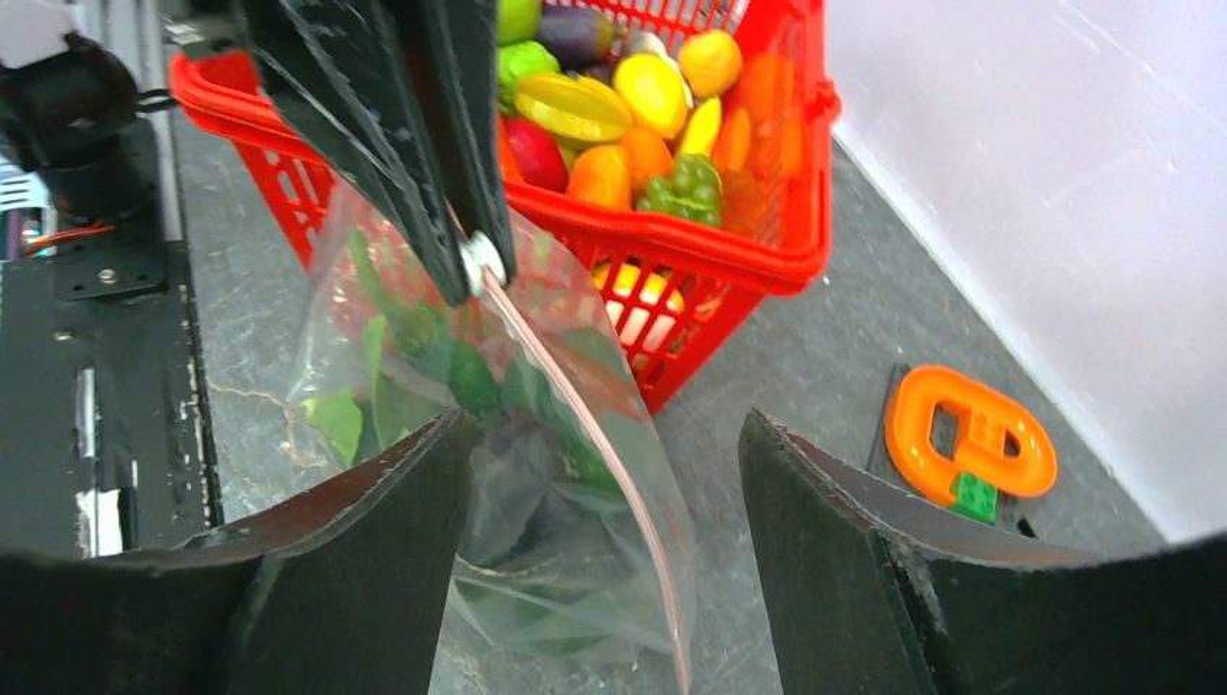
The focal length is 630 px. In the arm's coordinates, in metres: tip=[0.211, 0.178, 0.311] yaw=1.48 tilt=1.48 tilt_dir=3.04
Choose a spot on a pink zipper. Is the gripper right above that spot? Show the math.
Pink zipper: at (605, 448)
Going straight down, the gripper lands at: (597, 435)
Offset right in the image: about 0.002 m
Offset up in the image: about -0.003 m
Image right, in the arm's axes = (cos(yaw), sin(yaw)) = (cos(1.48), sin(1.48)) = (0.091, 0.996)
Image up, in the arm's axes = (-sin(yaw), cos(yaw)) = (-0.996, 0.091)
Move = offset right * image right + offset up * image up = 0.002 * (0.091, 0.996) + (-0.003) * (-0.996, 0.091) = (0.003, 0.002) m
Goal = tip + move = (0.211, 0.178) + (0.003, 0.002) = (0.214, 0.180) m
Length of the move = sqrt(0.003^2 + 0.002^2) = 0.004 m
Lined up (within 0.02 m)? 0.004 < 0.02, so yes
